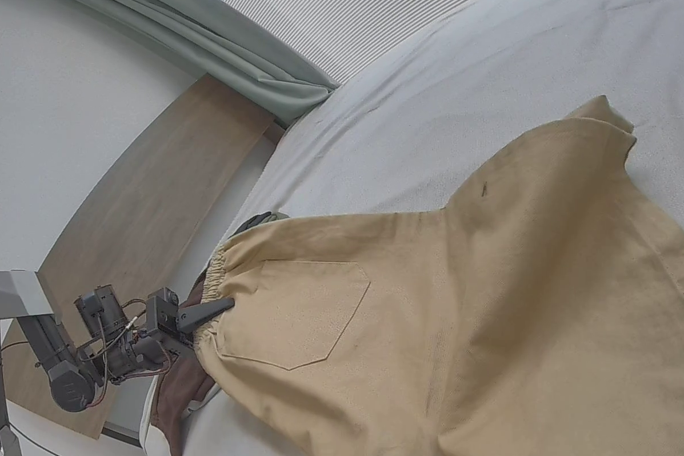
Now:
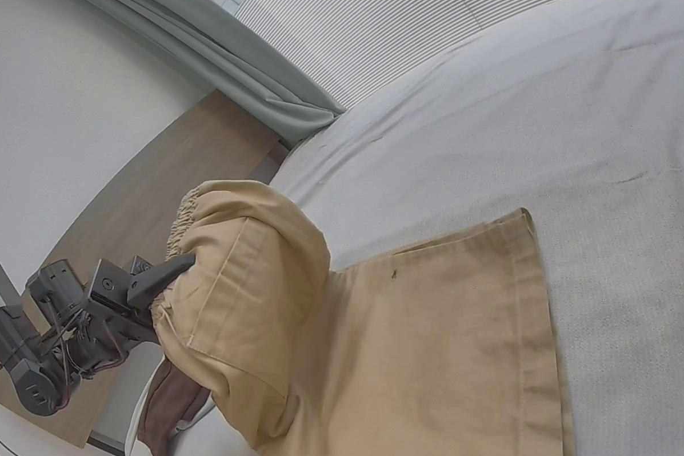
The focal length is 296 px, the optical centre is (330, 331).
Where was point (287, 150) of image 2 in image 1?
[283, 129]
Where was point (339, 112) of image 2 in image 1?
[333, 87]
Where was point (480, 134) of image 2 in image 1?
[479, 94]
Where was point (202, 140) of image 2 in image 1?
[196, 125]
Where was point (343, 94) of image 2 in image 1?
[336, 69]
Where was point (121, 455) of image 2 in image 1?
[135, 443]
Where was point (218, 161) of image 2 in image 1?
[213, 145]
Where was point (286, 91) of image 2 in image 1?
[278, 69]
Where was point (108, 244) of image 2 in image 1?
[109, 235]
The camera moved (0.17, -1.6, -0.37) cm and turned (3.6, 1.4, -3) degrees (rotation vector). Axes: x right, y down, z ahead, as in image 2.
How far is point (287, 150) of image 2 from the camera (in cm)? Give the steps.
Same point in image 1: (283, 129)
Lens distortion: too large to triangulate
Estimated depth ≈ 131.8 cm
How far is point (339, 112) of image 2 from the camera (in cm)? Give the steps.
Same point in image 1: (333, 87)
Lens distortion: too large to triangulate
Estimated depth ≈ 109.6 cm
